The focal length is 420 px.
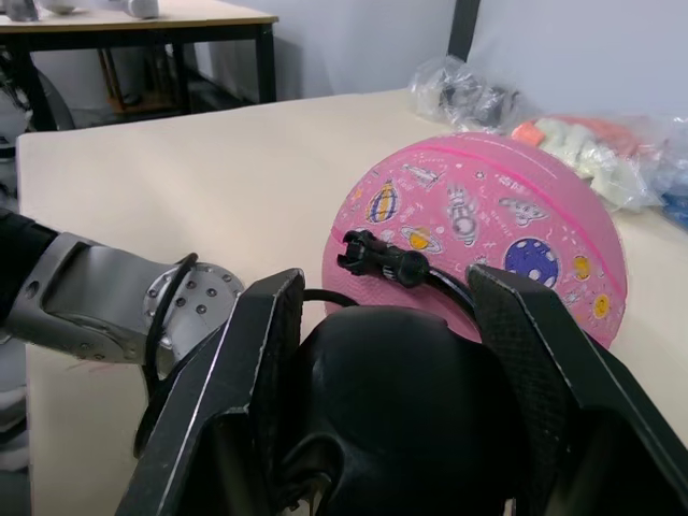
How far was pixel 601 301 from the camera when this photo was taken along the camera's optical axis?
0.207m

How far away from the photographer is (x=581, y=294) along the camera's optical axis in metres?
0.199

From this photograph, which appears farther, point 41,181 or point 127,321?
point 41,181

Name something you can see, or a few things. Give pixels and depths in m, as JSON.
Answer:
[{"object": "black T-handle", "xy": [415, 402], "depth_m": 0.066}, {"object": "small black fitting", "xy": [383, 258], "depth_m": 0.186}]

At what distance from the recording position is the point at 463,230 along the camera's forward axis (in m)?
0.194

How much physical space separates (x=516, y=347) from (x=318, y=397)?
1.38 inches

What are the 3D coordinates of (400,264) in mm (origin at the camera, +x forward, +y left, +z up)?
(181, -27, -3)

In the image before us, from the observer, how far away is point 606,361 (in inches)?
2.40

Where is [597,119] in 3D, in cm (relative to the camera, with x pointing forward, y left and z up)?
(62.1, -39.4, 20.7)

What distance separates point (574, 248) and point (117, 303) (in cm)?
23.6

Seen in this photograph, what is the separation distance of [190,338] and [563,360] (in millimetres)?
204

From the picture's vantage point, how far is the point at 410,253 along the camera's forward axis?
183 millimetres

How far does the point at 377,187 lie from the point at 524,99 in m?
0.626

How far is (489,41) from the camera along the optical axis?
950mm

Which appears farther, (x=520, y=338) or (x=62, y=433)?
(x=62, y=433)

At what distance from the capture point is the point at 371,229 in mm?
215

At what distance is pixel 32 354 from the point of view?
0.292 meters
